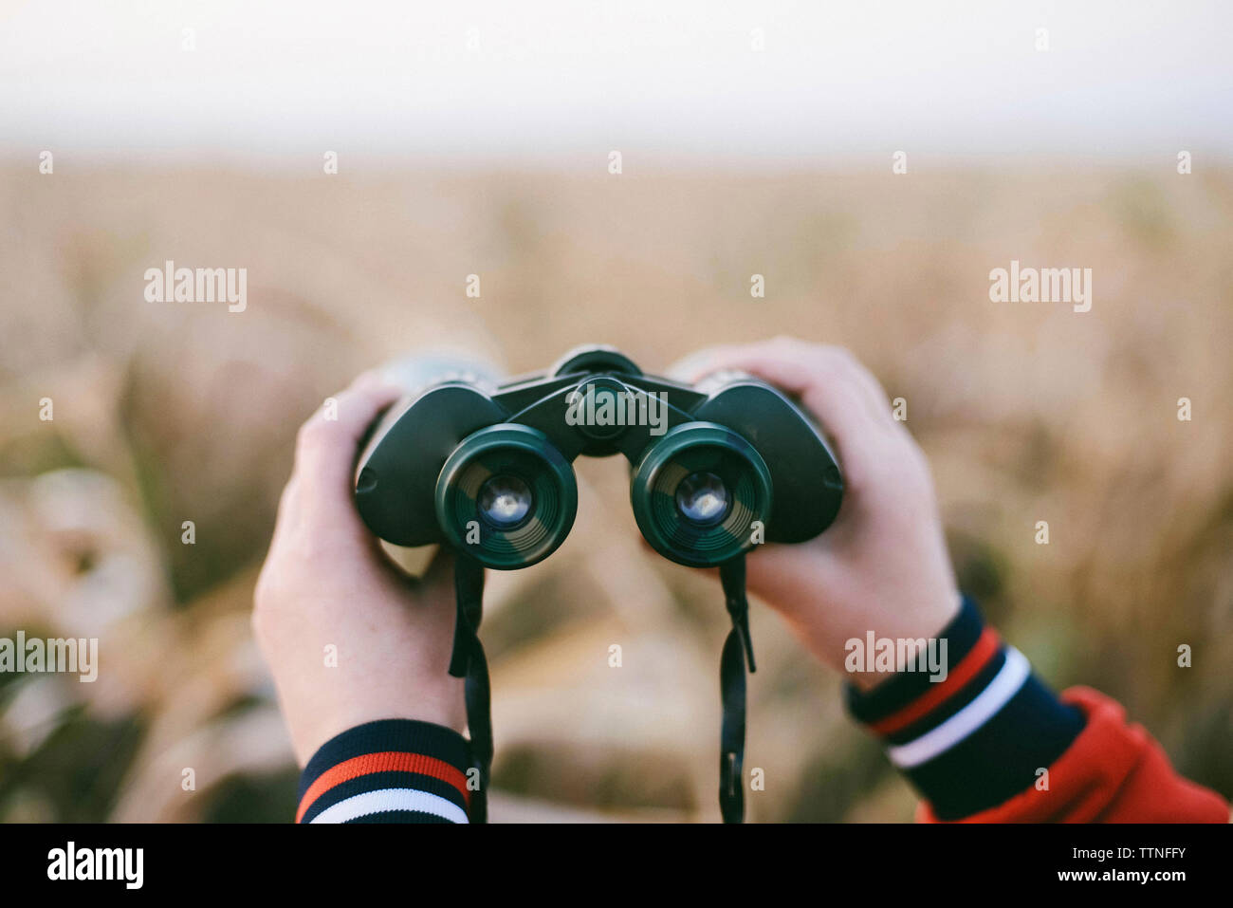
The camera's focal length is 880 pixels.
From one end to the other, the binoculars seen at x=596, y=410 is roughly 0.163 metres.
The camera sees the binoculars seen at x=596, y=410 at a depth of 0.314 metres.
